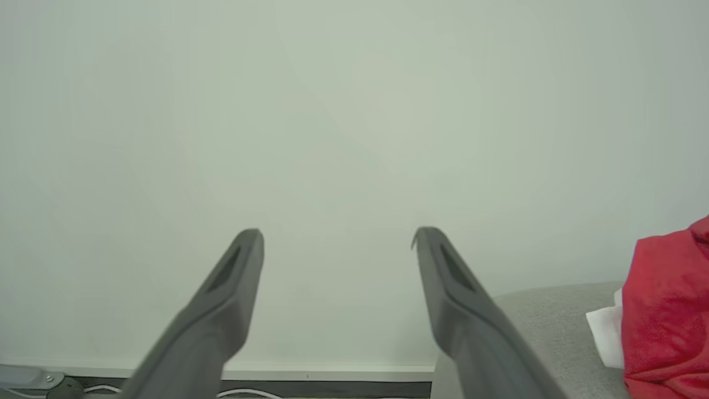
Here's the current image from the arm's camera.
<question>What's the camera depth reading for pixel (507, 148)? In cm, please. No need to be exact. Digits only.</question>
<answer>50</answer>
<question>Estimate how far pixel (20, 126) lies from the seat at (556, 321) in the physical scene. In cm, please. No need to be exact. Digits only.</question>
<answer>67</answer>
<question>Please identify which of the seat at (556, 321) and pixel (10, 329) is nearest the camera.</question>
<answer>seat at (556, 321)</answer>
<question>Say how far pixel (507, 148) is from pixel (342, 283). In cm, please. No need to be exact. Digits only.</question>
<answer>29</answer>
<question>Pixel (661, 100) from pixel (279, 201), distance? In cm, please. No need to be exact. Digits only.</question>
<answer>47</answer>
